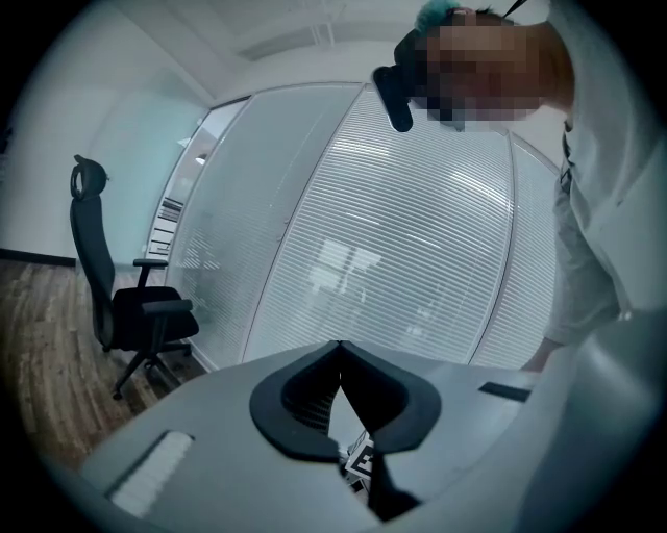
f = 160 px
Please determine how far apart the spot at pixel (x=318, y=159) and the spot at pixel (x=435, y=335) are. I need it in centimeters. 108.4
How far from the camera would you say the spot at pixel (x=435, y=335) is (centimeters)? 60.1
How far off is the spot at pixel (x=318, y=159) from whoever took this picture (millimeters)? 794
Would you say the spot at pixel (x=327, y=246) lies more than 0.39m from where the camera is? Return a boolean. True
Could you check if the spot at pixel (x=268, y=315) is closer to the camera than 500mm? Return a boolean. False
